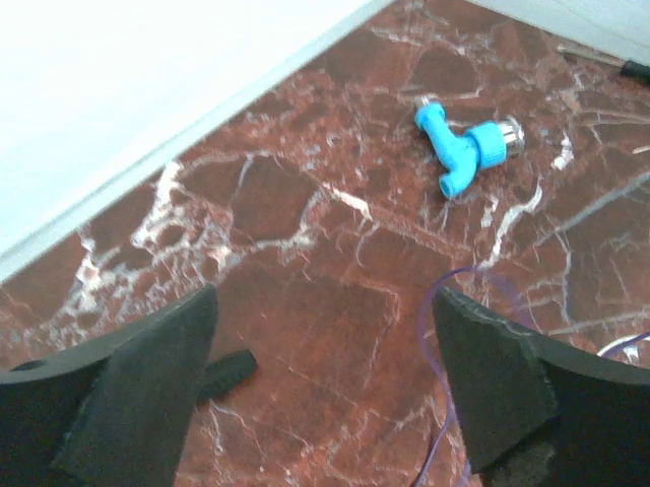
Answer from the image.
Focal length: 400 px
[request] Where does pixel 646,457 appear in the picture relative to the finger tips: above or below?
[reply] Below.
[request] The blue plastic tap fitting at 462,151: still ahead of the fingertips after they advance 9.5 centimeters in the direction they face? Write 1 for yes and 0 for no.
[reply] 1
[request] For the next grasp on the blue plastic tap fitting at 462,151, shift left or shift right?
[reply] Right.
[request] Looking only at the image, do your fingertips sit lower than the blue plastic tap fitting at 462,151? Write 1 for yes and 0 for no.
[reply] 1.
